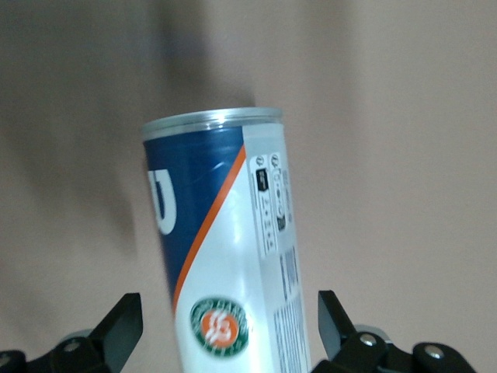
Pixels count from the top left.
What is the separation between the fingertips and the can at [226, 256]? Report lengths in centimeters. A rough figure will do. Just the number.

4

